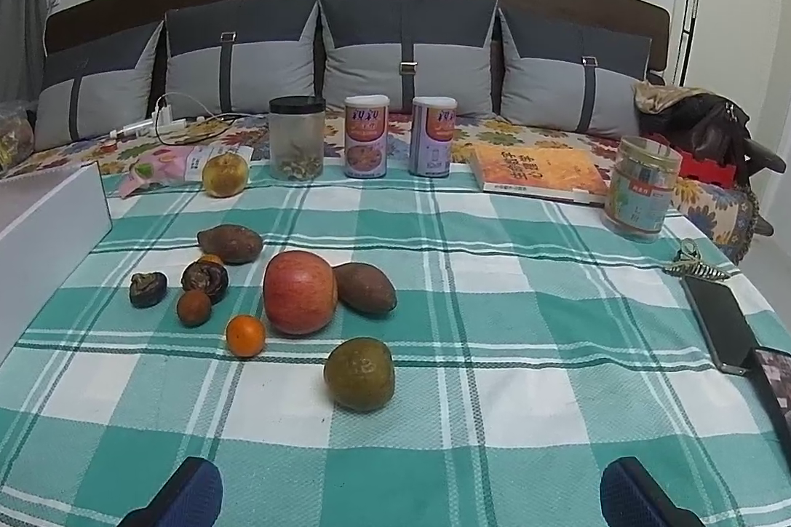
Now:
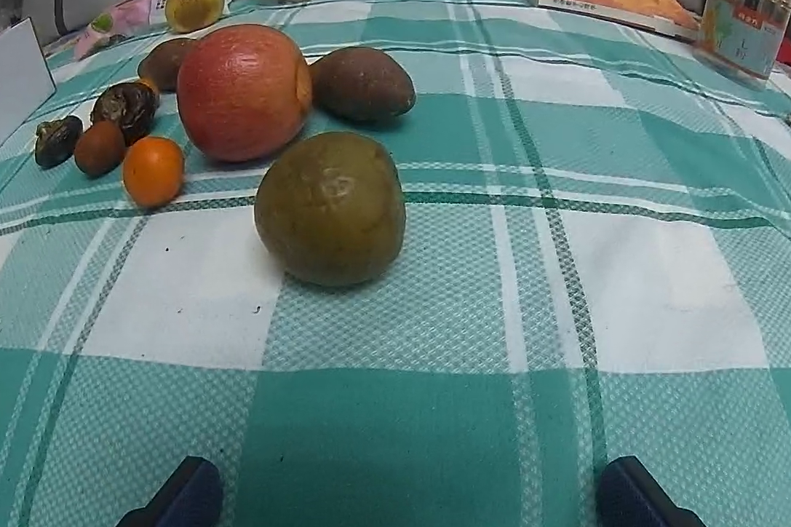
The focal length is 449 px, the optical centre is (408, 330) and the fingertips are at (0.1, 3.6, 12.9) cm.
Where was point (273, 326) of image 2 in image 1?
[332, 428]
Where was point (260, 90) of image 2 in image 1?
[315, 300]
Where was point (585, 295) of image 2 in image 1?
[481, 413]
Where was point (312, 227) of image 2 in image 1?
[356, 385]
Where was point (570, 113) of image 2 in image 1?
[489, 300]
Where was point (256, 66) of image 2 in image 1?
[313, 286]
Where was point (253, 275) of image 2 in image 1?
[317, 402]
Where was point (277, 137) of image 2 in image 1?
[320, 323]
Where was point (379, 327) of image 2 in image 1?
[384, 429]
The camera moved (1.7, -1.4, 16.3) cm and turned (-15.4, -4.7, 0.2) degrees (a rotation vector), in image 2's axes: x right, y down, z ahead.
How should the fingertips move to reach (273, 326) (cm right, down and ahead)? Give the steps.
In image 1: (332, 428)
Lens distortion: small
Corrected for the turn = (332, 428) rotated by (15.4, 4.7, -0.2) degrees = (371, 306)
Parallax in x = 371 - 273 = 98 px
Pixels from centre = 371 - 408 = -37 px
Depth = (focal length · move right - pixels from centre · move ahead) / parallax = (449 · 1.7 - (-37) · 16.3) / 98 = (763.3 - (-603.1)) / 98 = 1366.4 / 98 = 13.9 cm
Right of the camera ≈ -4.4 cm
Down from the camera ≈ -0.1 cm
From the fingertips = (right, down, depth) - fingertips = (-4.4, -0.1, 13.9) - (0.1, 3.6, 12.9) = (-4.5, -3.7, 1.0) cm
Is that point where the fingertips would close? no
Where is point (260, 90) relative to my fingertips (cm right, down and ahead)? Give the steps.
In image 1: (315, 300)
Lens distortion: too large to triangulate
Estimated depth ≈ 15.8 cm
Right of the camera ≈ -6.1 cm
Down from the camera ≈ -9.8 cm
From the fingertips = (right, down, depth) - fingertips = (-6.1, -9.8, 15.8) - (0.1, 3.6, 12.9) = (-6.2, -13.4, 2.9) cm
Is that point where the fingertips would close? no
